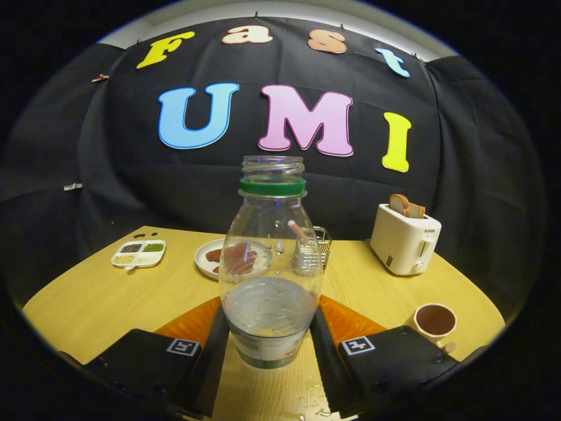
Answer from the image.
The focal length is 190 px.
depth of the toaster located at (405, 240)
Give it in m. Around 0.372 metres
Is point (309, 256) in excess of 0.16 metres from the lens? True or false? False
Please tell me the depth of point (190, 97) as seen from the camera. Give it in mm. Around 528 millimetres
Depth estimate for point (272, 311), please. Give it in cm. Around 8.5 centimetres
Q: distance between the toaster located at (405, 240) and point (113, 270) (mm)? Around 716 millimetres
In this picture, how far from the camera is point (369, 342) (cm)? Around 6.2 centimetres
